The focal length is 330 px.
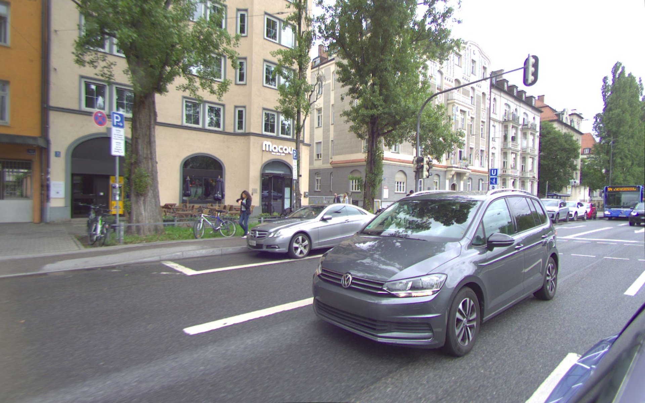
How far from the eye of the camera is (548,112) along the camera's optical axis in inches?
2647

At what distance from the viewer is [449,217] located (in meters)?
6.22

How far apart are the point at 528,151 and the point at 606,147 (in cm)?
1966

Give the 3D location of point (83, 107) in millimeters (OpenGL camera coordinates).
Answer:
(-11501, 4221, -16314)

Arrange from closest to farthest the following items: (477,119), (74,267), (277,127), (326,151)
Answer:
(74,267), (277,127), (326,151), (477,119)

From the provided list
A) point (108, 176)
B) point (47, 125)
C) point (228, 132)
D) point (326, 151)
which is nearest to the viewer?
point (47, 125)

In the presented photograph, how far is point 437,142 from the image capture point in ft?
51.4

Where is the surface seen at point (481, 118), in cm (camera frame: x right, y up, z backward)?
(2139, 1001, -4365)

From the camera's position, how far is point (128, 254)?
827 centimetres

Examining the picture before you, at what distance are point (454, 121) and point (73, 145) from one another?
35.4 meters

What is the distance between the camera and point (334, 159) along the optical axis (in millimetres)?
35986

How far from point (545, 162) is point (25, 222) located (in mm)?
68487

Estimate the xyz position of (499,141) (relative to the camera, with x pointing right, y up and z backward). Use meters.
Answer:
(25.70, 7.67, -47.39)

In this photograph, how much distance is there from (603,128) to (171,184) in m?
73.4

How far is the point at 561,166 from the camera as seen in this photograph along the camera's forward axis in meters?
57.5

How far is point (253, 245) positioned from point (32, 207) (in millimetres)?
13218

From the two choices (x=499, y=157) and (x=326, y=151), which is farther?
(x=499, y=157)

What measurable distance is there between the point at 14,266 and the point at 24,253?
4.52 ft

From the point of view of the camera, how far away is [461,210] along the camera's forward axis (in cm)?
604

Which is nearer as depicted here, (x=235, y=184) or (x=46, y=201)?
(x=46, y=201)

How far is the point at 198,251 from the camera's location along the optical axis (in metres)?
8.71

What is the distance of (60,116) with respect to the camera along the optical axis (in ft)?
51.5
